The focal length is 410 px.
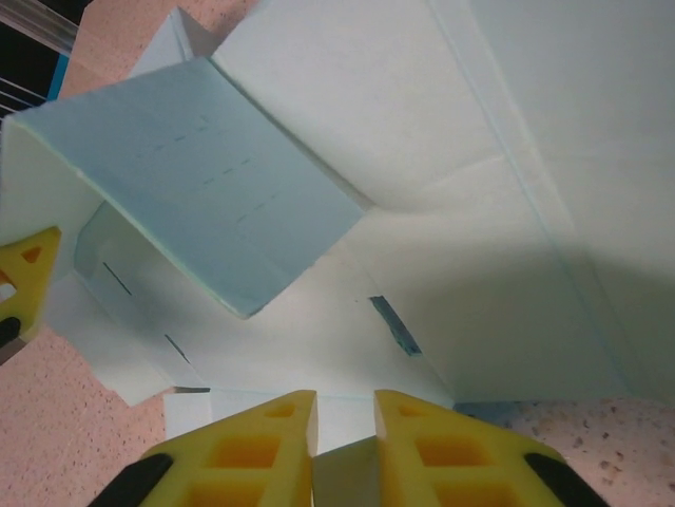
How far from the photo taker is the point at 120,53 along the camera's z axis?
1.461 feet

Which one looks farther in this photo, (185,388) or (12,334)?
(185,388)

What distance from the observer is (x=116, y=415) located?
279 mm

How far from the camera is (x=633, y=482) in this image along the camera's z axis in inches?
4.38

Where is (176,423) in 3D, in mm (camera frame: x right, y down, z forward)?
(-92, 94, 233)

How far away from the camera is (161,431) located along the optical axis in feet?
0.802

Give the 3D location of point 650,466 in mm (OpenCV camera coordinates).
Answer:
(84, 56, 110)

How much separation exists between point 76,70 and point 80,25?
0.090m

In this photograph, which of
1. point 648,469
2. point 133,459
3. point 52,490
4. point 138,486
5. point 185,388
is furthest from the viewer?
point 52,490

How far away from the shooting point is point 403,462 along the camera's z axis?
0.200 ft

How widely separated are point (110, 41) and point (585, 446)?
0.583m

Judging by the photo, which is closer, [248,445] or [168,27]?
[248,445]

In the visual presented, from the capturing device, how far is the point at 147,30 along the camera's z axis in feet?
1.352

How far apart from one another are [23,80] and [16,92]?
0.85 inches

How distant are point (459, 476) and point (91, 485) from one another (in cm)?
31.4

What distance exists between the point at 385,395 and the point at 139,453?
0.234 meters

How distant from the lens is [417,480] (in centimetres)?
5.7

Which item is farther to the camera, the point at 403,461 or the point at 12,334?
the point at 12,334

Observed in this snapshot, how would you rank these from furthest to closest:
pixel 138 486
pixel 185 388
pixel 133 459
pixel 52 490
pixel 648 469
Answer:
pixel 52 490
pixel 133 459
pixel 185 388
pixel 648 469
pixel 138 486

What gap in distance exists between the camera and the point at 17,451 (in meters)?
0.367

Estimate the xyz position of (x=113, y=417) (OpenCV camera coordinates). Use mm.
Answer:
(-156, 110, 282)

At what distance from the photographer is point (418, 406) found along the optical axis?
0.079m
